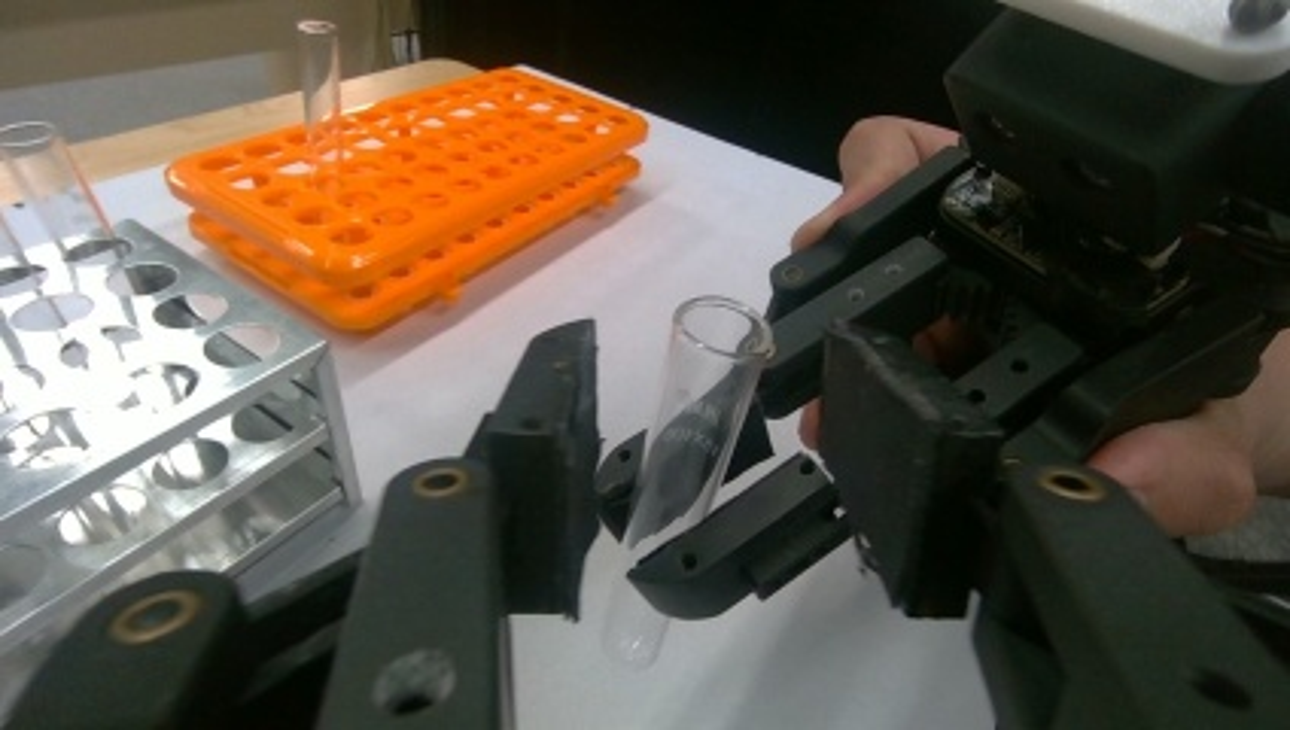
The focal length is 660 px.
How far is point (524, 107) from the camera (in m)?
0.410
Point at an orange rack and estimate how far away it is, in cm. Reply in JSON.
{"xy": [482, 156], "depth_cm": 35.0}
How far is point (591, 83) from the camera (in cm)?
132.7
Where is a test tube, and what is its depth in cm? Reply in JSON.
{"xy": [701, 375], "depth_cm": 10.1}
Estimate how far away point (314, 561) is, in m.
0.218
